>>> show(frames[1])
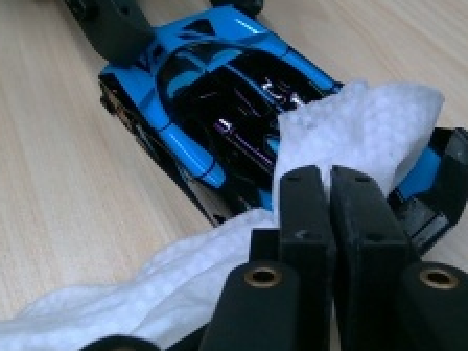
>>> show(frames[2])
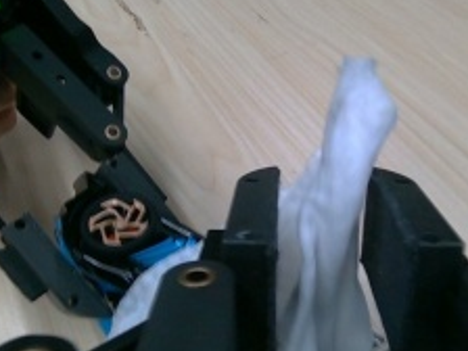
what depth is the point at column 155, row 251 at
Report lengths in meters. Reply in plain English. Along the camera's viewing axis, the point at column 155, row 251 is 0.141 meters out.
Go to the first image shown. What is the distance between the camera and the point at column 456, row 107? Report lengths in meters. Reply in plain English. The point at column 456, row 107 has a depth from the camera of 0.180 meters.
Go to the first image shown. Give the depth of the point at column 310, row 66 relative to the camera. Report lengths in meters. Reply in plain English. Judging by eye, the point at column 310, row 66 is 0.170 meters from the camera.
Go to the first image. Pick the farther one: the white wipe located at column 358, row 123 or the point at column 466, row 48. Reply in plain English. Out of the white wipe located at column 358, row 123 and the point at column 466, row 48, the one further from the camera is the point at column 466, row 48.
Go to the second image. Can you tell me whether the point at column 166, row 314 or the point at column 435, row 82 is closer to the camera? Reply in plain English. Of the two, the point at column 166, row 314 and the point at column 435, row 82, the one nearest the camera is the point at column 166, row 314.
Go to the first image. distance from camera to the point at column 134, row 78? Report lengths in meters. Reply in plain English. Relative to the camera, the point at column 134, row 78 sits at a depth of 0.170 meters.
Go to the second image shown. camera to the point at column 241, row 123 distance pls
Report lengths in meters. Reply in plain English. In camera coordinates, the point at column 241, row 123 has a depth of 0.257 meters.
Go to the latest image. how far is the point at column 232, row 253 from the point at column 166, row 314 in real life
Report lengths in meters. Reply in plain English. Between the point at column 166, row 314 and the point at column 232, row 253, the distance is 0.016 meters.
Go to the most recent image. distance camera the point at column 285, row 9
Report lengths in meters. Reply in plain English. Looking through the camera, the point at column 285, row 9 is about 0.340 meters away.
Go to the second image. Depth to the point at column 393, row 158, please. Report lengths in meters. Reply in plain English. The depth of the point at column 393, row 158 is 0.241 meters.
